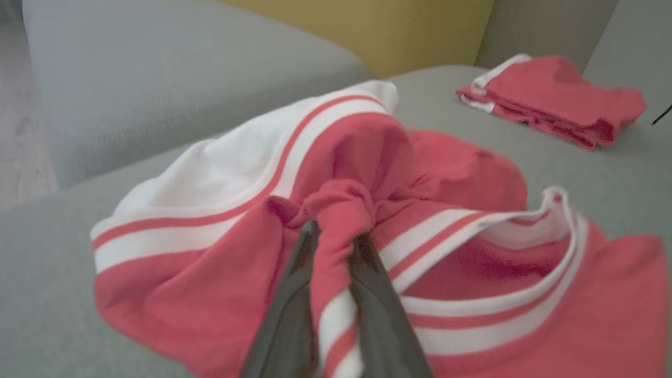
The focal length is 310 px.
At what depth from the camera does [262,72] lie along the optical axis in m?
0.51

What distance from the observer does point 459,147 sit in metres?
0.19

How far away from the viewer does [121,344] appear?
5.37 inches

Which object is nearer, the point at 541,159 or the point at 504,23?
the point at 541,159

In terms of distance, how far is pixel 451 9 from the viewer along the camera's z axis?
616 mm

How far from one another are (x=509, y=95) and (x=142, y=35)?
0.66 m

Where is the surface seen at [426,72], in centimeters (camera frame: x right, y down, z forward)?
(14.0, -17.9, 47.7)

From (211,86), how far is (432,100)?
324 mm

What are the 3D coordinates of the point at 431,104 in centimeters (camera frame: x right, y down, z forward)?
(11.1, -9.8, 35.9)

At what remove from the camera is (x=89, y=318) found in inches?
5.73

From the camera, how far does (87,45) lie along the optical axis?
0.57 meters

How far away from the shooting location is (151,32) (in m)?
0.62

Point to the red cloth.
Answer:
(338,216)

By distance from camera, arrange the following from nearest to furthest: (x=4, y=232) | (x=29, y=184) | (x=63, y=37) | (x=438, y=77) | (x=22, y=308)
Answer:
(x=22, y=308) < (x=4, y=232) < (x=438, y=77) < (x=63, y=37) < (x=29, y=184)

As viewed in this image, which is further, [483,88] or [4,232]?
[483,88]

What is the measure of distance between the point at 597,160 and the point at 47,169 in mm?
1257

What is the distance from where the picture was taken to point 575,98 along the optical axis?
312 millimetres

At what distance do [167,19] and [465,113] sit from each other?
711 mm
